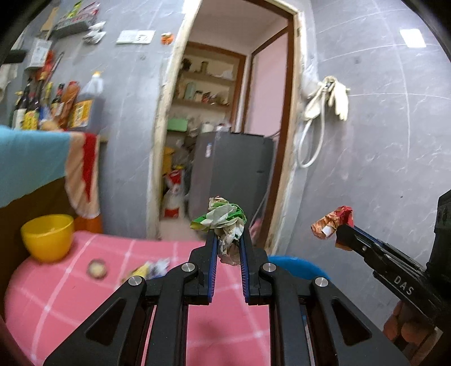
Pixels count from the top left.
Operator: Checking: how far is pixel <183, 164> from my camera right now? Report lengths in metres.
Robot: 1.733 metres
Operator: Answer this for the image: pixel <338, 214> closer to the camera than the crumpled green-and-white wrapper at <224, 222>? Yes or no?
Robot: no
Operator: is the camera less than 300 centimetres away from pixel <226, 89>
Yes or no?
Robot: yes
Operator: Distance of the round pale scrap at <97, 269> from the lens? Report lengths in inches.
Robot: 8.6 inches
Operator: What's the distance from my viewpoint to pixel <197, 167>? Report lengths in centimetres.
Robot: 143.2 centimetres
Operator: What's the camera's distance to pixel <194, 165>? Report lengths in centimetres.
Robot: 152.6 centimetres
